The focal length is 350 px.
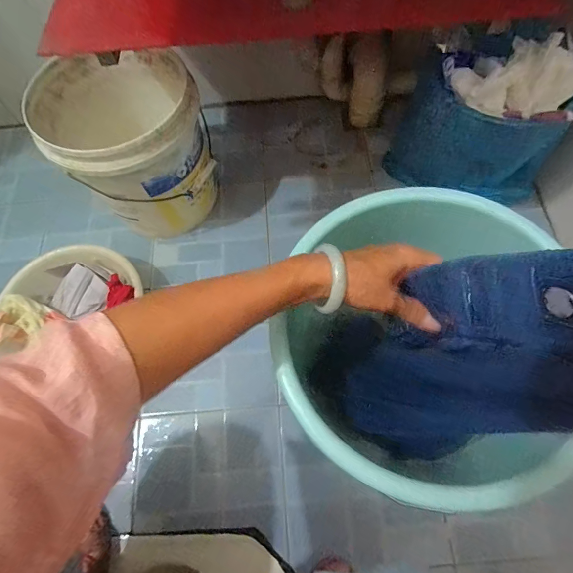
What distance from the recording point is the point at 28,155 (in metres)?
0.90

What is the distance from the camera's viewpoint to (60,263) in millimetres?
655

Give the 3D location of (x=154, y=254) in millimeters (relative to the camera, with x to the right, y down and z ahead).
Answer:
(-280, -67, 743)

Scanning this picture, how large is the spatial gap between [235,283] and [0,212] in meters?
0.87

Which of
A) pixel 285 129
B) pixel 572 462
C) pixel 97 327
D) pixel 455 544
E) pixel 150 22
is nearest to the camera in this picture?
pixel 97 327

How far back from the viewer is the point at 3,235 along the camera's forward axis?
2.610 feet

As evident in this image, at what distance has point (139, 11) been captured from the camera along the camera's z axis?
0.66m

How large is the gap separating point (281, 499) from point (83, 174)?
0.60 metres

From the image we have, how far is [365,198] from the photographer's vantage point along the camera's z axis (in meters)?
0.41

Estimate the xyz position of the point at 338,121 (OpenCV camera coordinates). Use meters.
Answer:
(0.128, -0.407, 0.860)

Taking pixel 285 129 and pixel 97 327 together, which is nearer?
pixel 97 327

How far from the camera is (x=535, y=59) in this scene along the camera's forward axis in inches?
20.98

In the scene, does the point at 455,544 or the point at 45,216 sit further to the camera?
the point at 45,216

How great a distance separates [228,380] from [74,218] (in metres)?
0.64

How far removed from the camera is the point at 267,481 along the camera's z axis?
0.58 metres

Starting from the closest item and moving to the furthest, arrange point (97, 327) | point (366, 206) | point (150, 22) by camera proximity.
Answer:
point (97, 327) < point (366, 206) < point (150, 22)

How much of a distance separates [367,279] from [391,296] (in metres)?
0.03

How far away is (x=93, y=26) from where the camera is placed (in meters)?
0.58

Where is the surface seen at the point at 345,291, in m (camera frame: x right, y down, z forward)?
(0.049, 0.005, 0.287)

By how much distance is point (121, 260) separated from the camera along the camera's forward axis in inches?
25.22

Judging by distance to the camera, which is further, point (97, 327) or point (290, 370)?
point (290, 370)

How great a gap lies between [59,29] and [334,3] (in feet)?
1.34

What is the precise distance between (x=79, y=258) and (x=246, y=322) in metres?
0.54
